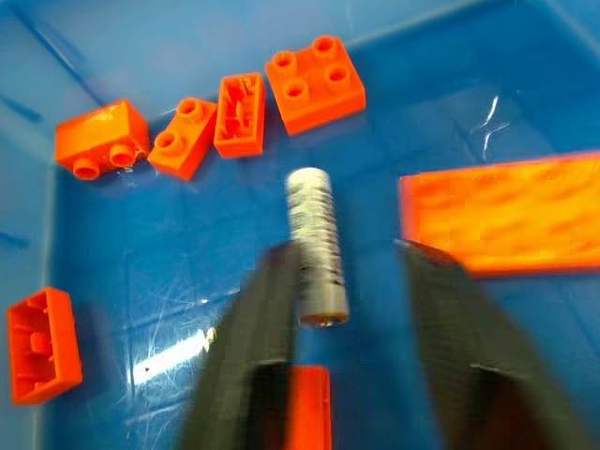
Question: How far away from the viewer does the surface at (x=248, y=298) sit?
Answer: 75 mm

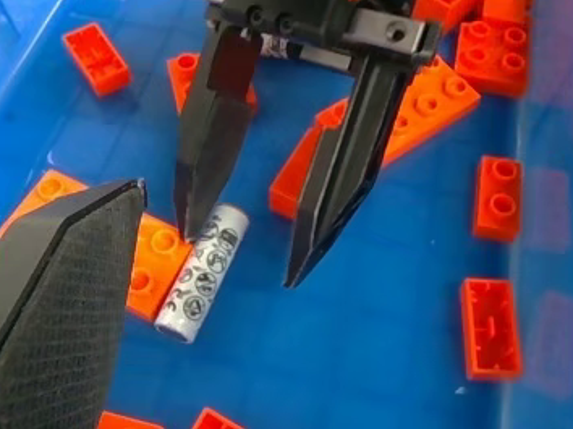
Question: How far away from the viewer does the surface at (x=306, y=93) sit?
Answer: 256 mm

